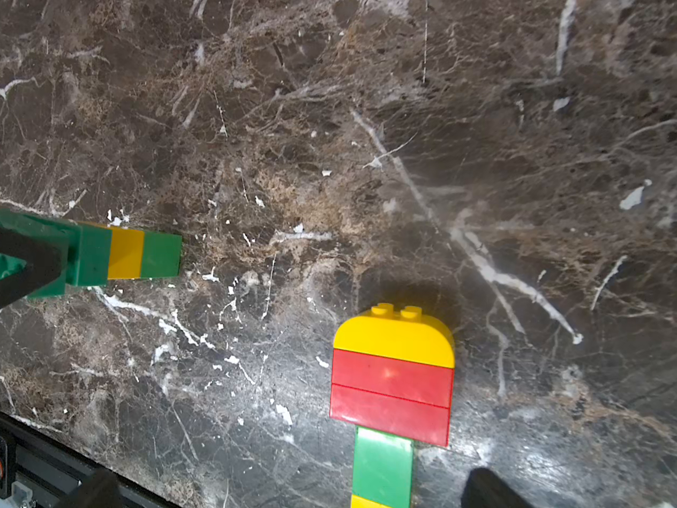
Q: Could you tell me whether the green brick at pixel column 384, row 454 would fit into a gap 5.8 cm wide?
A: yes
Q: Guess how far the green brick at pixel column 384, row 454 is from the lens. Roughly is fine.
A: 20 cm
